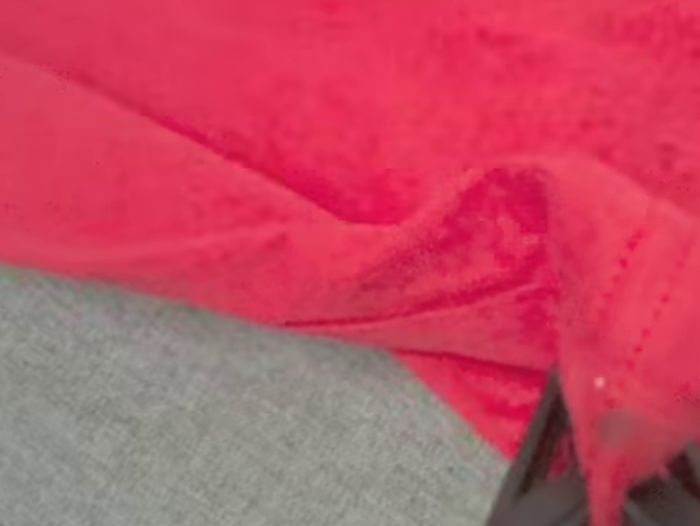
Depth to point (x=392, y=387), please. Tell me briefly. That's 14.8 centimeters.
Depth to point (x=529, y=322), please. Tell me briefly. That's 14.1 centimeters.
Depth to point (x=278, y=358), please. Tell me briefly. That's 15.6 centimeters.
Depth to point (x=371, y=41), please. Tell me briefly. That's 16.8 centimeters.
